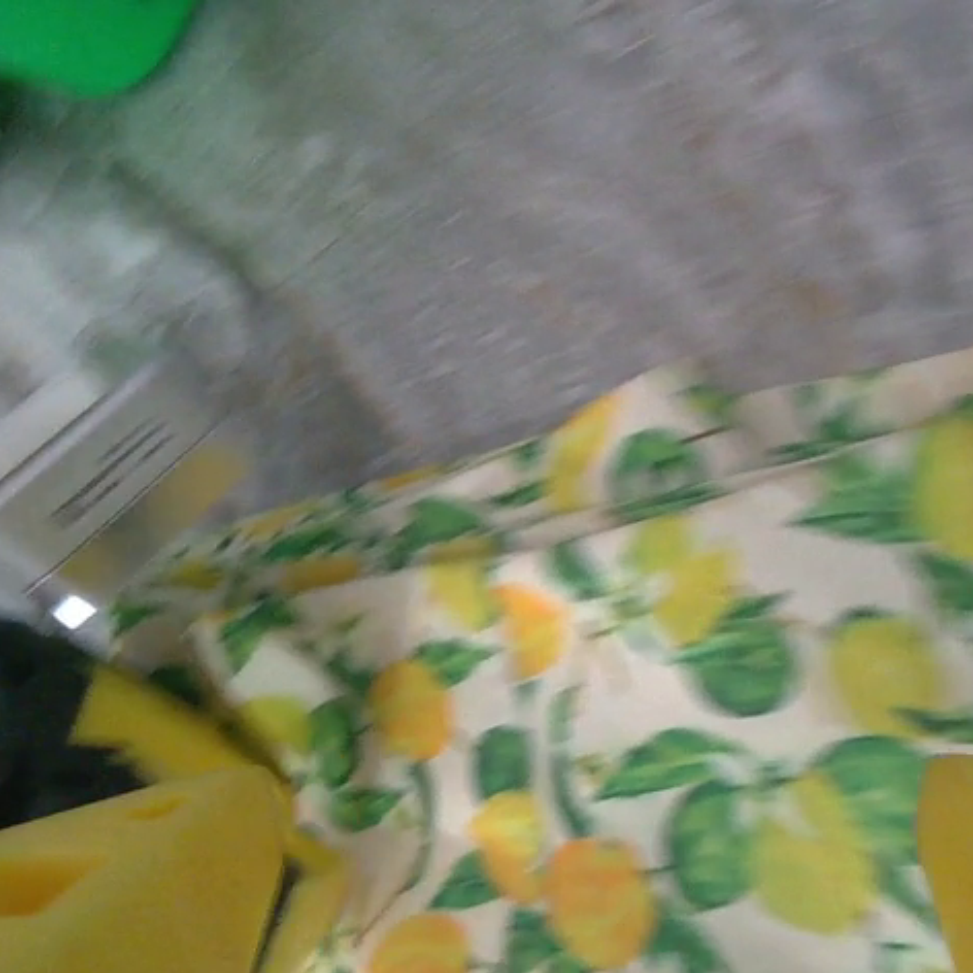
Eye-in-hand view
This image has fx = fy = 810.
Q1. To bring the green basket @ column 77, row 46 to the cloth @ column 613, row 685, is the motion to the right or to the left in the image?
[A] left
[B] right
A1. [B]

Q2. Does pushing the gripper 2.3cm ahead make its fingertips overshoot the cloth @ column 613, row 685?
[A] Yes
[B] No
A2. [B]

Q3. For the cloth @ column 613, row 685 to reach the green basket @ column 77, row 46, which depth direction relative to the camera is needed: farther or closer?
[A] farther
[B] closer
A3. [A]

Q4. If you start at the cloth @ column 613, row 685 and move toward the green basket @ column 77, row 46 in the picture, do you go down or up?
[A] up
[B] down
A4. [A]

